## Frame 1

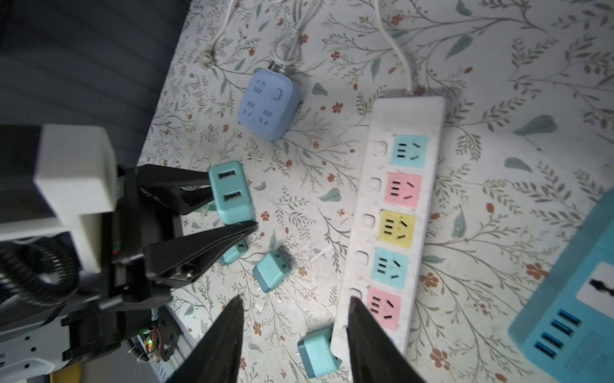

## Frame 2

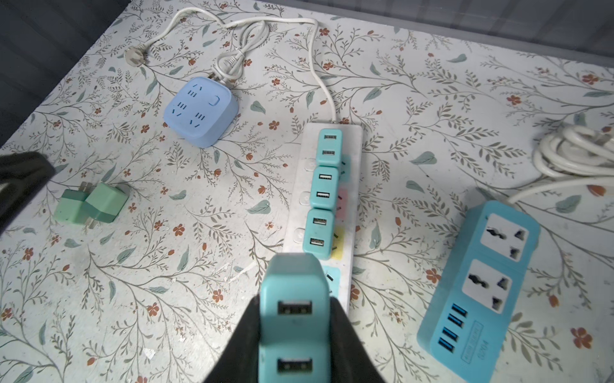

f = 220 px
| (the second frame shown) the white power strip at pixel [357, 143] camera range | 10.7in |
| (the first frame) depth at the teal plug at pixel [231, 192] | 6.3in |
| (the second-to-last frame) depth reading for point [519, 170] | 8.7in |
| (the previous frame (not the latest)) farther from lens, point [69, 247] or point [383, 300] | point [383, 300] |
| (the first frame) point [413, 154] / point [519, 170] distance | 3.9in |
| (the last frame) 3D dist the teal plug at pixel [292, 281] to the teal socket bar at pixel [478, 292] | 8.7in |
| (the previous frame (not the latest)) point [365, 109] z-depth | 12.0in |
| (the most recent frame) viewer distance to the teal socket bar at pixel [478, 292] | 7.9in |
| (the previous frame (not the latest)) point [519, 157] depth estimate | 8.7in |
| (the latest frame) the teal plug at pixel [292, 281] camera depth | 3.1in |
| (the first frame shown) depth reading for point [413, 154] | 9.5in |
